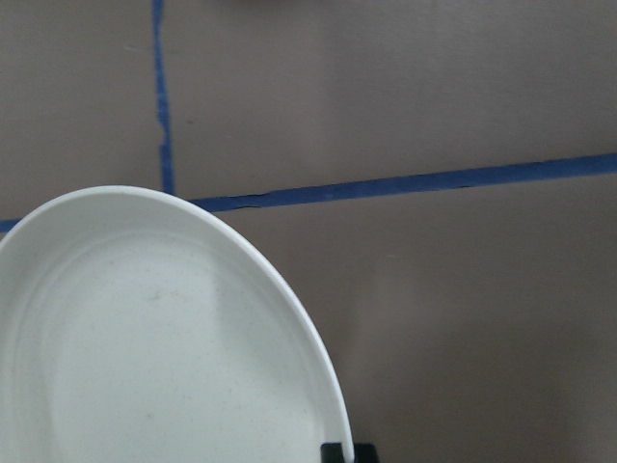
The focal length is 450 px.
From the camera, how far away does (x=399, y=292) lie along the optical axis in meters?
0.261

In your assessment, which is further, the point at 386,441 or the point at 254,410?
the point at 386,441

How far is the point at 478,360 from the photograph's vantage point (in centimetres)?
24.7

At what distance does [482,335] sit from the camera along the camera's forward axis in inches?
9.73

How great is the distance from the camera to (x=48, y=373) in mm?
224

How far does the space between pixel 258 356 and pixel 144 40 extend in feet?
0.798

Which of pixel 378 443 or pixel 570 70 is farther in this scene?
pixel 378 443

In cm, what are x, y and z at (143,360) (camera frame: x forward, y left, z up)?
(20.7, 7.7, -6.0)

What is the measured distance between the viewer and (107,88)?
1.056 ft

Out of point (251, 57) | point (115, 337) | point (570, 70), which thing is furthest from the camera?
point (251, 57)

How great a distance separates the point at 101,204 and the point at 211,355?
0.081 metres

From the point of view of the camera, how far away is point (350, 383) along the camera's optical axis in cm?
26.8

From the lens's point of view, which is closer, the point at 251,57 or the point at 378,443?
the point at 378,443

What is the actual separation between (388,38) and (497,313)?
0.170 m

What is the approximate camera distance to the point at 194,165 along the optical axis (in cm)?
30.1

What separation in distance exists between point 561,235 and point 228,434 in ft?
0.636

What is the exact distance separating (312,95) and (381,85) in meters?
0.042

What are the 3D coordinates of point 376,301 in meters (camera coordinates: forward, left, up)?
(0.265, -0.040, -0.042)

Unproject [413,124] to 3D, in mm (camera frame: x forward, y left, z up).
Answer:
(260, -60, 61)

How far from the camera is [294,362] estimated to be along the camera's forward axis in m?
0.182

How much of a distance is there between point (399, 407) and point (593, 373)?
103 millimetres

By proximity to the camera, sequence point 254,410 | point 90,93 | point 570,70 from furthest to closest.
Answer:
point 90,93 > point 570,70 > point 254,410

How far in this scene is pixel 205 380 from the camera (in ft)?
0.640
